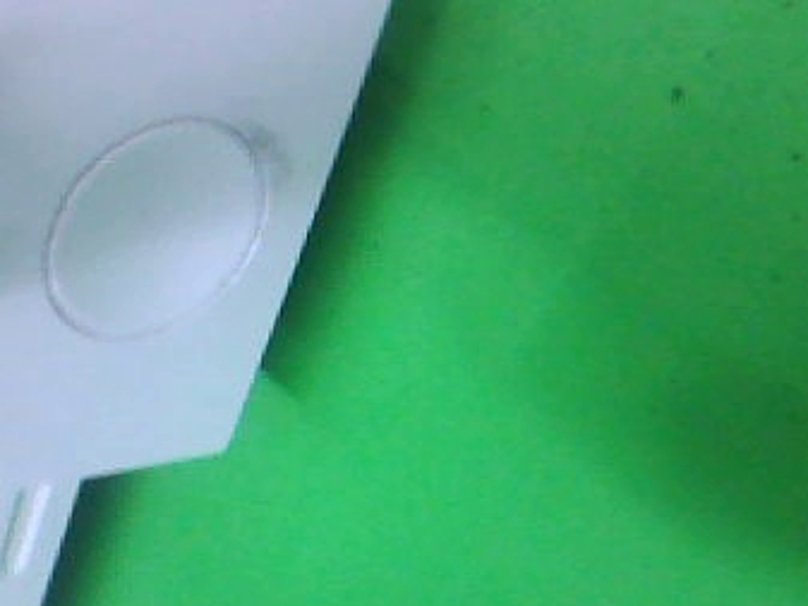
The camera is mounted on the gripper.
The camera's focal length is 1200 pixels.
To reach the green cloth near x=638, y=437 from the image centre, should the gripper move towards or away from the image's right edge?
towards
Suppose the right side of the image were blacked out. Would the part of the green cloth near x=638, y=437 be hidden?
yes
Would rotating the camera to the left push the round button near x=159, y=226 further from the centre of view?
no
